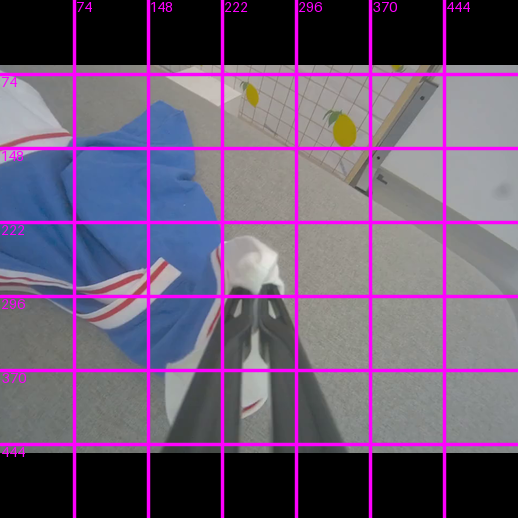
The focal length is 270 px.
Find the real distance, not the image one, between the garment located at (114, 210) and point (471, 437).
39.6 centimetres
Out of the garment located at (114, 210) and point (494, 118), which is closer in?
The garment located at (114, 210)
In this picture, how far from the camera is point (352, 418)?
23.1 centimetres
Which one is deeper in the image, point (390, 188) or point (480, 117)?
Point (390, 188)
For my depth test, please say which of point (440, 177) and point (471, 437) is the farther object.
Point (440, 177)
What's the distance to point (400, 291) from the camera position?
31.9 centimetres
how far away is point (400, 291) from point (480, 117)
77.9 centimetres
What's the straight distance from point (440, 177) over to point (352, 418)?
96.5 centimetres
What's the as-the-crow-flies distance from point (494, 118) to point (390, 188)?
35.8 centimetres
